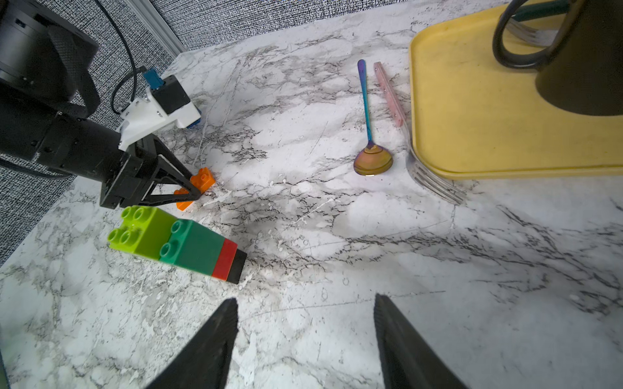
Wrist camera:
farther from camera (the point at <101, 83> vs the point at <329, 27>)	The point at <101, 83>.
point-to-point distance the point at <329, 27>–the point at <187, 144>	0.348 meters.
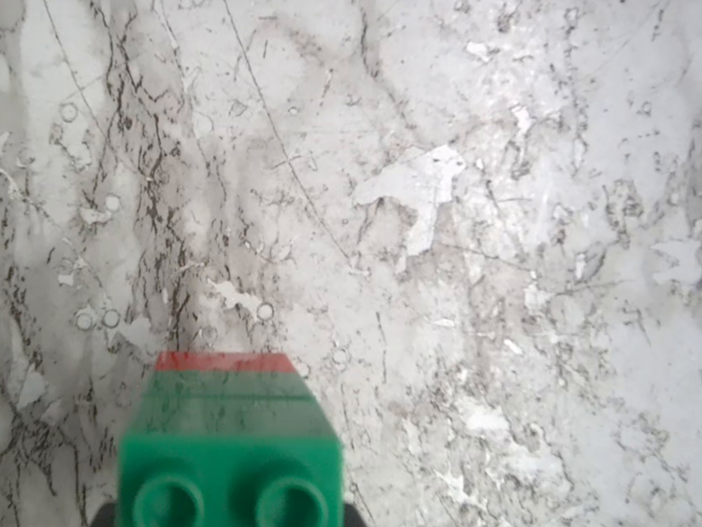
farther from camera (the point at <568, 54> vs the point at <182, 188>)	The point at <568, 54>.
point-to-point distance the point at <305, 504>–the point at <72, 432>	0.110 meters.
